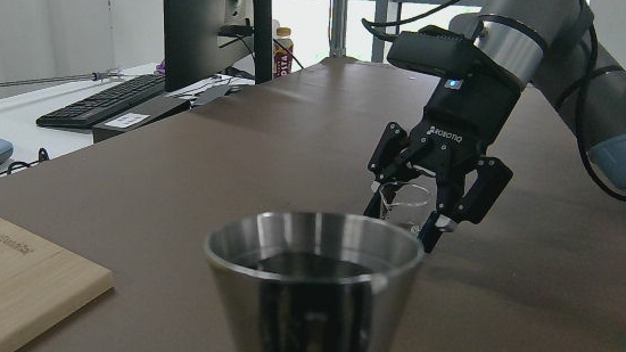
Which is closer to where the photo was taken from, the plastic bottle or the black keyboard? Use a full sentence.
When the plastic bottle and the black keyboard are compared by distance to the camera, the closer is the black keyboard.
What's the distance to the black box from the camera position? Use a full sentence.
Along the camera's viewing axis, the black box is 112.0 cm out.
